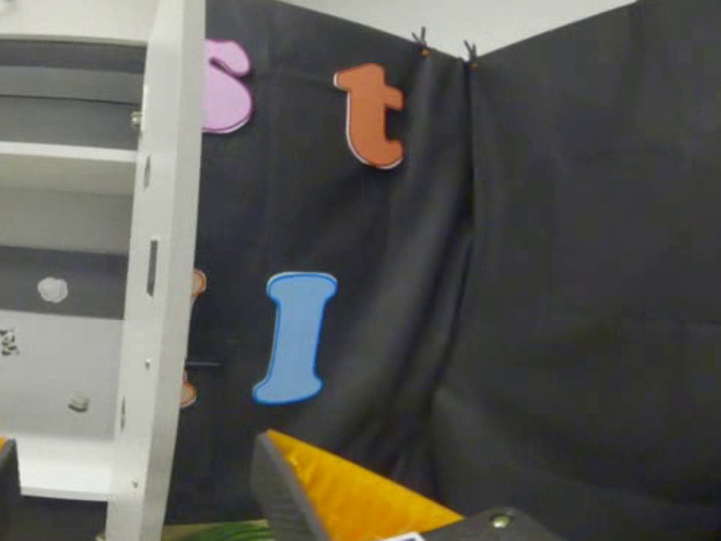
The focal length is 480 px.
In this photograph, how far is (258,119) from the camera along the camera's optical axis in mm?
902

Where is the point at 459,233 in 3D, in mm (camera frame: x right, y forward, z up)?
(256, 1167, 97)

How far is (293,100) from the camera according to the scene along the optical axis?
946 millimetres

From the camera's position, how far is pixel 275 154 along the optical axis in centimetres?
91.7

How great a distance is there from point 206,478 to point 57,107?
0.901 metres

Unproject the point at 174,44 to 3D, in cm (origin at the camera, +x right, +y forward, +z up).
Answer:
(-11.0, 26.7, 17.5)

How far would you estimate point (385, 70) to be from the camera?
109.4cm

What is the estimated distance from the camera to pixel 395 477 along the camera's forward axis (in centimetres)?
119.1

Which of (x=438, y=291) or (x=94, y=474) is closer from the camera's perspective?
(x=94, y=474)

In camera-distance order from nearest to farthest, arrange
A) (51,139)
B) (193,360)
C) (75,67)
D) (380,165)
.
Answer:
(75,67) < (51,139) < (193,360) < (380,165)

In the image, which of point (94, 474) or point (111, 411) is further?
point (111, 411)

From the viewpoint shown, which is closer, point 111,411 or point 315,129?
point 111,411

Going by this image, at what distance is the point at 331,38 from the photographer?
1023 millimetres

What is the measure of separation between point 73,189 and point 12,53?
26.0cm

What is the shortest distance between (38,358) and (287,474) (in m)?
0.697

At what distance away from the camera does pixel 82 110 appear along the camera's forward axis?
2.087ft

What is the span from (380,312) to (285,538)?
95.7cm

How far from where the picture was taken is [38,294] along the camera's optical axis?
613 millimetres

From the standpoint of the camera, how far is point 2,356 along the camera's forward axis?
58.1 cm

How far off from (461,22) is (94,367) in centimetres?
158.3

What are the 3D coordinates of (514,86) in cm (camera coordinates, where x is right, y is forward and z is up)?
(44.5, 109.5, 48.8)

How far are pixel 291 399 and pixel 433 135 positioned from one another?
0.771m

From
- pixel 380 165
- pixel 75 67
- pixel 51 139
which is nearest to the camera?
pixel 75 67
